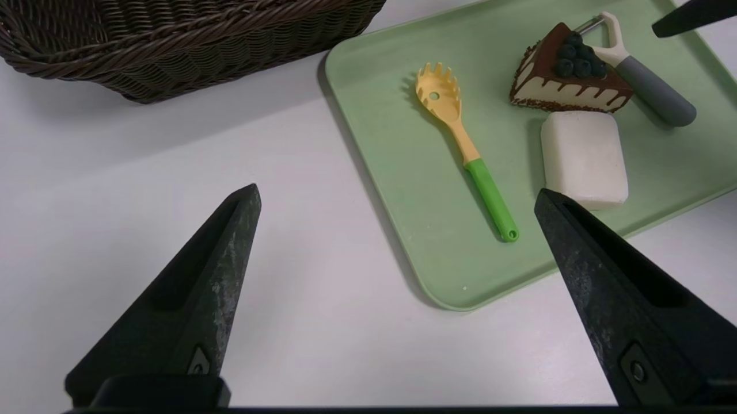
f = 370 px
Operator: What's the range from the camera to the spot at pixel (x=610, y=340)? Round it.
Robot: It's about 3 inches away.
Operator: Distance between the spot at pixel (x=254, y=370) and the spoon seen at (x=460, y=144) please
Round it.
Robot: Around 10 inches, point to point.
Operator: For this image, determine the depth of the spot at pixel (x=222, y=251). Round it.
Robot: About 4 inches.
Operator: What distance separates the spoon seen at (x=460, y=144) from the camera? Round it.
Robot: I'd estimate 13 inches.
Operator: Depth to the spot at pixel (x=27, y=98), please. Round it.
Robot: The camera is 13 inches from the spot at pixel (x=27, y=98).
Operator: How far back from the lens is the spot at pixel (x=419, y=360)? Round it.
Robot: The camera is 11 inches from the spot at pixel (x=419, y=360).
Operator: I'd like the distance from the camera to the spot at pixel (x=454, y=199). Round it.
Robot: 13 inches from the camera.
